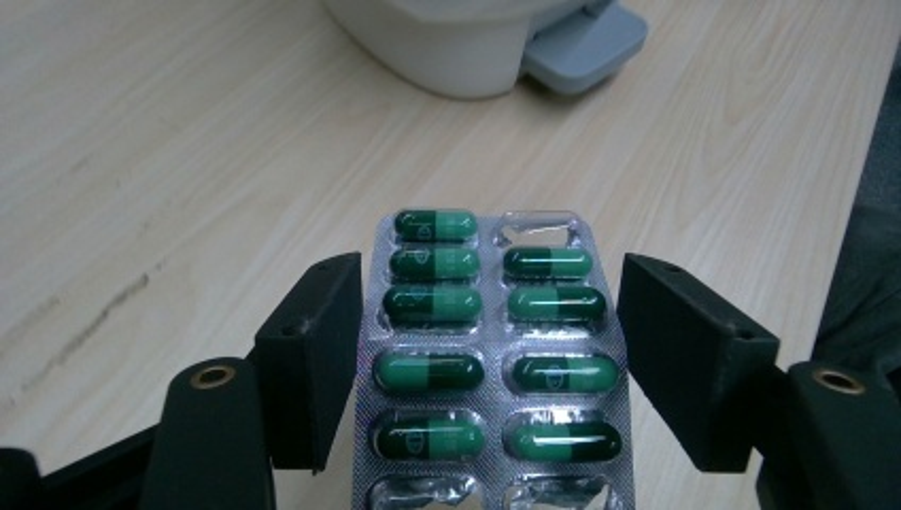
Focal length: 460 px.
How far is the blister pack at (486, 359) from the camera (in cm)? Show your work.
True size ~ 5.3 cm
Edges: (360, 359), (625, 359)
Apparent size = 625 - 360 = 265 px
Distance from the camera = focal length * true size / apparent size = 460 * 5.3 / 265 = 9.2 cm
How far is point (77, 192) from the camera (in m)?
0.228
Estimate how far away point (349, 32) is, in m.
0.275
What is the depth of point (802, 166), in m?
0.243
